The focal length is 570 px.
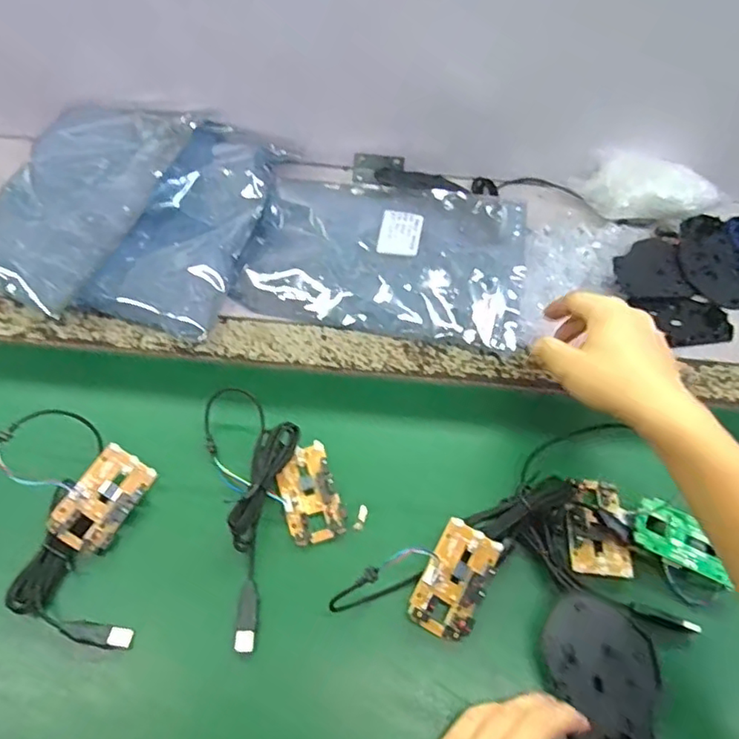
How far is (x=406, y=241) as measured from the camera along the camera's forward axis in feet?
1.889

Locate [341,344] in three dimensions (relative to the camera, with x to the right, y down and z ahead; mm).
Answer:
(-27, -24, 551)

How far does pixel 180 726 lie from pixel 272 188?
0.504m

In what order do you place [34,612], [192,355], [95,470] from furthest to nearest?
1. [192,355]
2. [95,470]
3. [34,612]

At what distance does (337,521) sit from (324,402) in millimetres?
113

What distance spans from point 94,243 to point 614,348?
464mm

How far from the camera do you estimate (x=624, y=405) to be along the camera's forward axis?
1.293ft

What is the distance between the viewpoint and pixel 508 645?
425 mm

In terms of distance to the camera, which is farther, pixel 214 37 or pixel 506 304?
pixel 214 37

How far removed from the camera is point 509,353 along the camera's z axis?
0.542m

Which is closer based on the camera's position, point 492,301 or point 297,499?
point 297,499

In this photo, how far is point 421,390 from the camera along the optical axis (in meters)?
0.535

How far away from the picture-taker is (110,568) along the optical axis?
1.429 ft

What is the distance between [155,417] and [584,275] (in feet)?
1.459

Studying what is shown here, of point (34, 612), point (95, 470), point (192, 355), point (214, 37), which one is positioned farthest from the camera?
point (214, 37)

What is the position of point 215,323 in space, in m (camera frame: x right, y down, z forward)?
(-0.149, -0.044, 0.551)

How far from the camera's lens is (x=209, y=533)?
1.481ft

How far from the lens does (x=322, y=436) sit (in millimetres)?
503

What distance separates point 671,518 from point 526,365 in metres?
0.175

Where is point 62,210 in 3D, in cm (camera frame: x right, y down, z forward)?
(-30.2, -15.6, 55.7)

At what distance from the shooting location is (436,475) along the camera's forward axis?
496 mm

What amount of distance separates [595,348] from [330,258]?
0.931 ft
